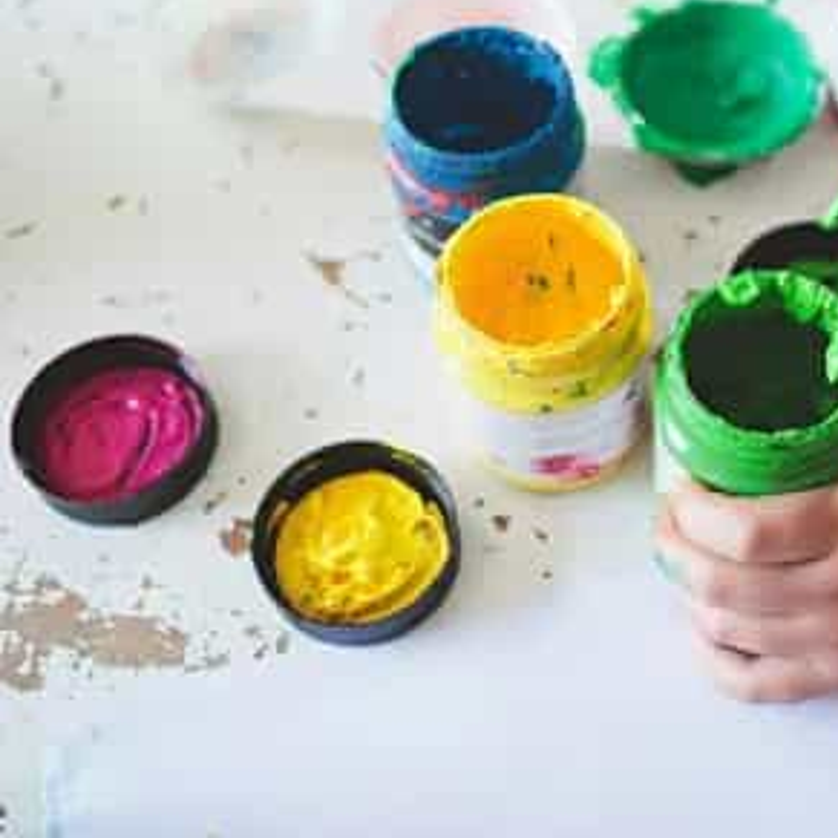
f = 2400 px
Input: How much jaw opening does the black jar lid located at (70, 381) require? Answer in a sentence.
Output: A grasp on the black jar lid located at (70, 381) requires a jaw opening of about 2.2 in.
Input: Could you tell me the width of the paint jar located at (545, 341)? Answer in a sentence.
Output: The paint jar located at (545, 341) is approximately 2.2 in in width.
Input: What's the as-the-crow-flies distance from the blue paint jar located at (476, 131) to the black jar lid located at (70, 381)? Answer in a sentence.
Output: As the crow flies, the blue paint jar located at (476, 131) to the black jar lid located at (70, 381) is 5.2 in.
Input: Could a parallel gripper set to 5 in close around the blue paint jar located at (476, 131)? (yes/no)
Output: yes
